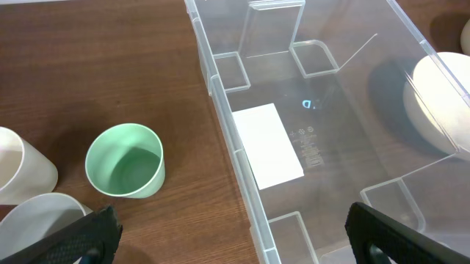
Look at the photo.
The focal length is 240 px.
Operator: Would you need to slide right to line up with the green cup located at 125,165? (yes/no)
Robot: No
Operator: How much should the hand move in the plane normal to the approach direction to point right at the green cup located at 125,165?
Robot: Left 14.5 centimeters, down 10.4 centimeters
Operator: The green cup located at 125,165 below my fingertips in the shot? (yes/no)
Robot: No
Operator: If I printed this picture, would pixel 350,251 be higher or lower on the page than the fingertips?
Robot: Lower
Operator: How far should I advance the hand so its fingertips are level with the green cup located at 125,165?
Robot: 19.1 centimeters
